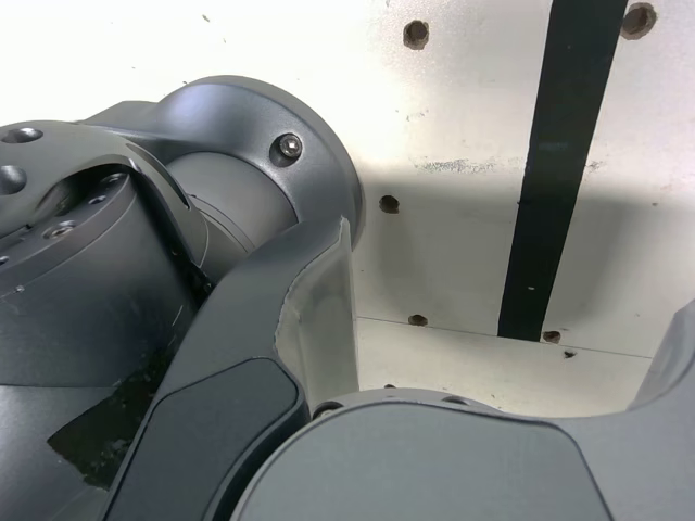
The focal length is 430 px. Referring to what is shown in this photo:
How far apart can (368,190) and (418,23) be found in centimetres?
6.6

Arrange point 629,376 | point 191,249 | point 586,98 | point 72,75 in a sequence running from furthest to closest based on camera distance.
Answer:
1. point 629,376
2. point 72,75
3. point 586,98
4. point 191,249

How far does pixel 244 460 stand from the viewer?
61 millimetres

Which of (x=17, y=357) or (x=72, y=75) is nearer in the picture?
(x=17, y=357)

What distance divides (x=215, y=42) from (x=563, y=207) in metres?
0.147

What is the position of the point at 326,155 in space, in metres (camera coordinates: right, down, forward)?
(-0.007, -0.041, 0.164)

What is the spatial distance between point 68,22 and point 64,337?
5.84 inches

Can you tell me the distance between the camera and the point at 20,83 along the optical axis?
0.196m

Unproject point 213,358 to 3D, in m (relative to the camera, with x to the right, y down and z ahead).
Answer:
(-0.024, 0.018, 0.078)

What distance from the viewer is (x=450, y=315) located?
0.701 feet

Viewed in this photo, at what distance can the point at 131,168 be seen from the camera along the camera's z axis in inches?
3.96

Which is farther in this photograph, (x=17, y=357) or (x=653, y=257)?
(x=653, y=257)

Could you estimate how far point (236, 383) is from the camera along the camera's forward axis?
7.2 cm

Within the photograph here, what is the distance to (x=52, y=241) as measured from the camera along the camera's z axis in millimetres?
84

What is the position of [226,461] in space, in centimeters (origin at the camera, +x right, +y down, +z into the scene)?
(-1.7, 2.9, 6.1)

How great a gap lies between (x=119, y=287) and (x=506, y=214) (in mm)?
141

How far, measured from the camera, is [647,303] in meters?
0.179

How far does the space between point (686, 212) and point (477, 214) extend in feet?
0.239

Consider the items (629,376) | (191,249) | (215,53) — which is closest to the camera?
(191,249)

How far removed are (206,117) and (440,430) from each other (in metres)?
0.144

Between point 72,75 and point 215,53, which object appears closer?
point 215,53

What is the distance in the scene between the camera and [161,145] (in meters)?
0.163

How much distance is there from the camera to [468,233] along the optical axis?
0.596 feet
